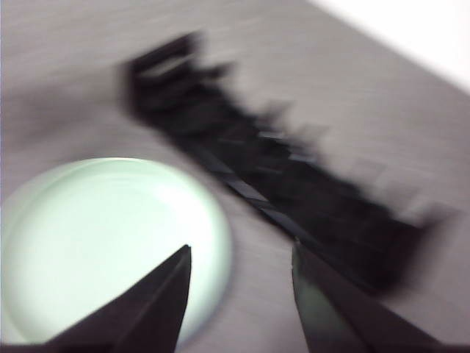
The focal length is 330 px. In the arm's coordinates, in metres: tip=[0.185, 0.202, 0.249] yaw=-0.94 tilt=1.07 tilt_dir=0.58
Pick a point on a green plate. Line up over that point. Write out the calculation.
Green plate: pixel (110, 235)
Going straight down, the gripper lands: below the picture
Gap right in the picture ~ -0.114 m
Gap up in the picture ~ 0.117 m
Picture right, in the arm's axes = (cos(yaw), sin(yaw)) = (cos(-0.94), sin(-0.94)) = (0.590, -0.808)
Picture up, in the arm's axes = (-sin(yaw), cos(yaw)) = (0.808, 0.590)
Move = gap right * picture right + gap up * picture up = -0.114 * (0.590, -0.808) + 0.117 * (0.808, 0.590) = (0.027, 0.161) m
Goal = tip + move = (0.185, 0.202) + (0.027, 0.161) = (0.212, 0.363) m
Distance to move = sqrt(0.027**2 + 0.161**2) = 0.163 m
Already lined up (within 0.02 m)? 0.163 >= 0.02, so no
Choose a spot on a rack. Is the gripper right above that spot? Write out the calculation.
Rack: pixel (279, 176)
Going straight down, the gripper lands: below the picture
Gap right in the picture ~ 0.069 m
Gap up in the picture ~ 0.207 m
Picture right, in the arm's axes = (cos(yaw), sin(yaw)) = (cos(-0.94), sin(-0.94)) = (0.590, -0.808)
Picture up, in the arm's axes = (-sin(yaw), cos(yaw)) = (0.808, 0.590)
Move = gap right * picture right + gap up * picture up = 0.069 * (0.590, -0.808) + 0.207 * (0.808, 0.590) = (0.208, 0.066) m
Goal = tip + move = (0.185, 0.202) + (0.208, 0.066) = (0.393, 0.268) m
Distance to move = sqrt(0.208**2 + 0.066**2) = 0.218 m
Lined up (within 0.02 m)? 0.218 >= 0.02, so no
